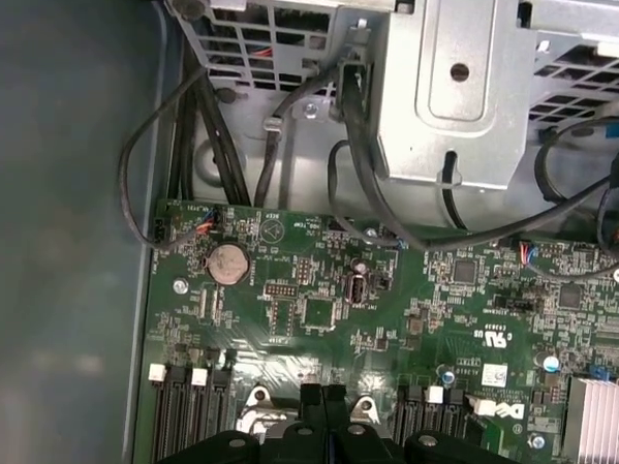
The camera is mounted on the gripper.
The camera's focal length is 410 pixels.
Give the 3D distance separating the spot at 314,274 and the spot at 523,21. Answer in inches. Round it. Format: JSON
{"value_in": 5}

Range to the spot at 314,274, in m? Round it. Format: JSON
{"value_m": 0.21}

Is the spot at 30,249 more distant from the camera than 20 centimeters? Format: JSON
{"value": false}

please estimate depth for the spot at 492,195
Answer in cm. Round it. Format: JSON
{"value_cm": 23}

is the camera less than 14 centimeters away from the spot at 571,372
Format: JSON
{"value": false}

